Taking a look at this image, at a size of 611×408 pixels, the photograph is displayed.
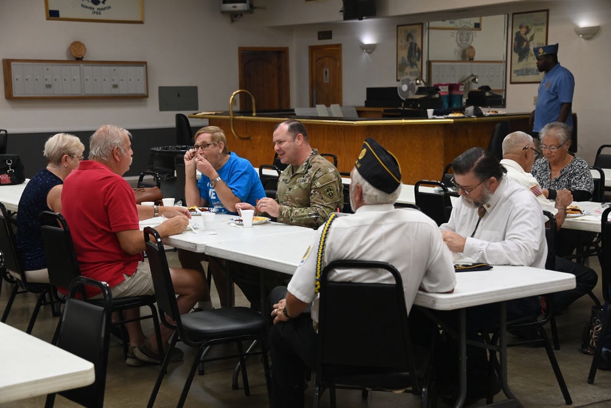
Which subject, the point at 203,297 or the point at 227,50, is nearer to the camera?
the point at 203,297

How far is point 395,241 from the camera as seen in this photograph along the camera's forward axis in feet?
7.76

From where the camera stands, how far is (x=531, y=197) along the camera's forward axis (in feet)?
10.1

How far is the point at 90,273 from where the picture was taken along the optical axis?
11.3 feet

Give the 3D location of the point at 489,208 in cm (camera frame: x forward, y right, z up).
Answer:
(314, 80, -2)

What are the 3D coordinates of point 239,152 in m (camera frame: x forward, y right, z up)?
(10.23, -0.93, 0.72)

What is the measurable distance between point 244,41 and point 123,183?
1054 centimetres

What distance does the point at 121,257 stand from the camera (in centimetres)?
350

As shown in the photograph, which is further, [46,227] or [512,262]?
[46,227]

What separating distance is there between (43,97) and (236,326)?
9.52 metres

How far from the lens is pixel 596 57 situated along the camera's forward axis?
9.23 meters

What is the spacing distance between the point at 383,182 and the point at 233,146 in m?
8.12

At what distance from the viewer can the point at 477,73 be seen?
1076cm

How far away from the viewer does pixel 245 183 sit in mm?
4363

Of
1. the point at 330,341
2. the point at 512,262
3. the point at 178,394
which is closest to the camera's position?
the point at 330,341

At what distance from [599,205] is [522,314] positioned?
179 cm

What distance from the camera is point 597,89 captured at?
9.28m

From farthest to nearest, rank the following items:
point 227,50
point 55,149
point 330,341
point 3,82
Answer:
point 227,50 → point 3,82 → point 55,149 → point 330,341

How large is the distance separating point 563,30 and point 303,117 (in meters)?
3.67

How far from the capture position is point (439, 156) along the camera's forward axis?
7961mm

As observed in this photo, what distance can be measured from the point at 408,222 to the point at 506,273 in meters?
0.63

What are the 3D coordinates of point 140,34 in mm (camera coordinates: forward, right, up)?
(12305, -2791, 2869)

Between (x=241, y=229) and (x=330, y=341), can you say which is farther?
(x=241, y=229)
